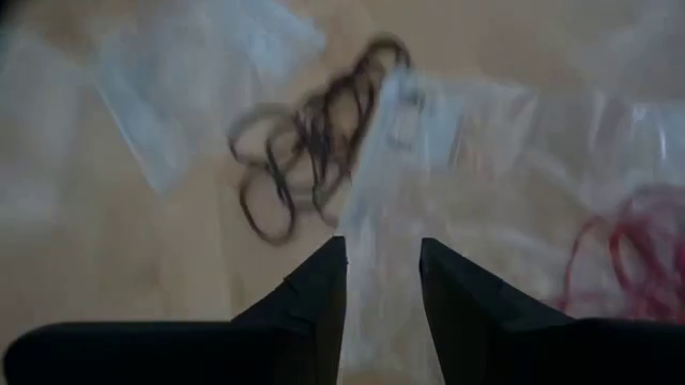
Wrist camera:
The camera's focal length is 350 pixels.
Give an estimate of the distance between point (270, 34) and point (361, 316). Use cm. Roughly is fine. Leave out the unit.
21
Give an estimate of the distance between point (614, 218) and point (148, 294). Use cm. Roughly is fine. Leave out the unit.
24
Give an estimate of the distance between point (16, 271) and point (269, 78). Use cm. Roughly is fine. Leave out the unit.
21
